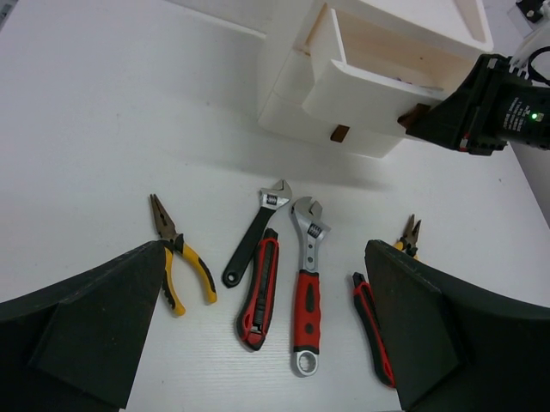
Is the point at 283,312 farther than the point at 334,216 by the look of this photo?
No

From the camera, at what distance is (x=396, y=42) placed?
440mm

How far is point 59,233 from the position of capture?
1.257ft

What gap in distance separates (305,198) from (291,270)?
11.8 centimetres

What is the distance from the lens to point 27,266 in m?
0.36

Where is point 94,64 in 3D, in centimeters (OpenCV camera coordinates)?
(-28.1, -22.4, 51.0)

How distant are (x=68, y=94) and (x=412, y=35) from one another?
1.567 feet

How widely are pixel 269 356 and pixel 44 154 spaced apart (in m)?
0.38

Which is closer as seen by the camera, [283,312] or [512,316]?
[512,316]

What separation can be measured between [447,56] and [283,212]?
1.044ft

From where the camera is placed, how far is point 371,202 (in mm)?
583

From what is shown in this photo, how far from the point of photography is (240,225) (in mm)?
471

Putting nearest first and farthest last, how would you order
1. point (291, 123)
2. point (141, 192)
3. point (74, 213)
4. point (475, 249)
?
point (74, 213)
point (141, 192)
point (291, 123)
point (475, 249)

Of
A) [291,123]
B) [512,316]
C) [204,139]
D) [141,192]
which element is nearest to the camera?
[512,316]

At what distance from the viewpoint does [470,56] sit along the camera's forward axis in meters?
0.46

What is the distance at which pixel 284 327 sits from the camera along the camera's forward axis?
426mm

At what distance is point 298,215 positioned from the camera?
500 millimetres

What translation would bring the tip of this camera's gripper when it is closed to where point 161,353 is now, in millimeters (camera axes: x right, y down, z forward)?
(-120, 140, 215)

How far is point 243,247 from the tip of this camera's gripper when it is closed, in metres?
0.30

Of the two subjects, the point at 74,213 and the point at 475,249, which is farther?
the point at 475,249

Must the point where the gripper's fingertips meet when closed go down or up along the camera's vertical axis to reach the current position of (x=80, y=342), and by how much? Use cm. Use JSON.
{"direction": "down", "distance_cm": 1.8}

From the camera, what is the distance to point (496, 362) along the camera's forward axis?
61mm

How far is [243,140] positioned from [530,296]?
1.949ft

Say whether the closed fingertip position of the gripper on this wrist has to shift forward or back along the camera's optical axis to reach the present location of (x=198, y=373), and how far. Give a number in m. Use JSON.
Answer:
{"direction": "forward", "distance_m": 0.218}

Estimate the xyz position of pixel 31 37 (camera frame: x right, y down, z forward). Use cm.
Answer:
(-36.6, -25.8, 49.4)

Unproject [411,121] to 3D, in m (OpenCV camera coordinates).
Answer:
(0.163, -0.109, 0.408)

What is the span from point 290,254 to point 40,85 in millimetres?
421
